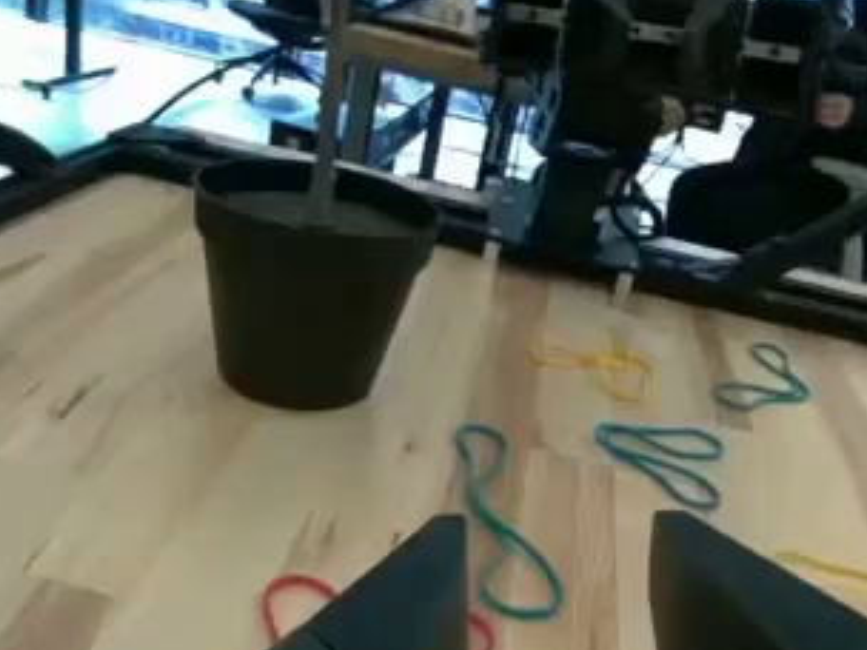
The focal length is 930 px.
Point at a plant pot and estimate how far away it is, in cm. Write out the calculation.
Pixel: (312, 283)
Edges: (209, 285), (412, 285)
Span in pixels = 412 - 209 = 203 px
True span ~ 9.5 cm
Depth = focal length * true span / span in pixels = 930 * 9.5 / 203 = 43.5 cm
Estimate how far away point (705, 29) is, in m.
0.516
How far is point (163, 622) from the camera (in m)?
0.314
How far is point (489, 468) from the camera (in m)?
0.451
